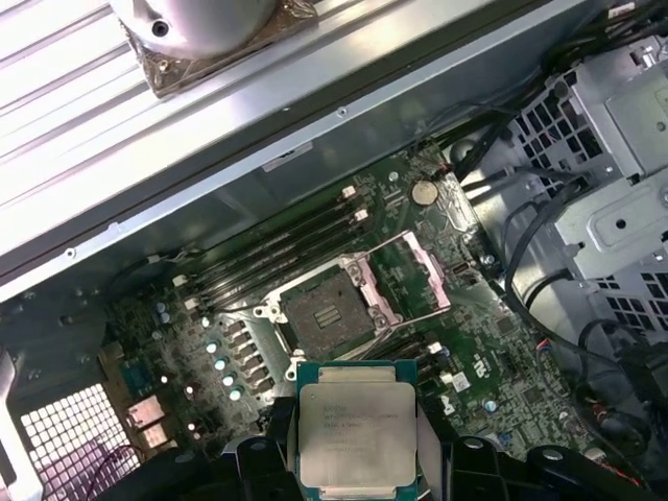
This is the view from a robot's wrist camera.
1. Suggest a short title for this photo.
Gripper Holding a Processor
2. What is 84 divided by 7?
12
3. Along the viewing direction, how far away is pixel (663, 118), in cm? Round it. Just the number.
25
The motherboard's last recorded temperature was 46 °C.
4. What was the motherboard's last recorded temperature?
46 °C
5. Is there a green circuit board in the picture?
Yes, a green circuit board is in view.
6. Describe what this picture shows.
A black gripper holds a square metal-topped chip above a green motherboard inside an open metal computer case with cables along one side.
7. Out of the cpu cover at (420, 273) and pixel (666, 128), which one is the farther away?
cpu cover at (420, 273)
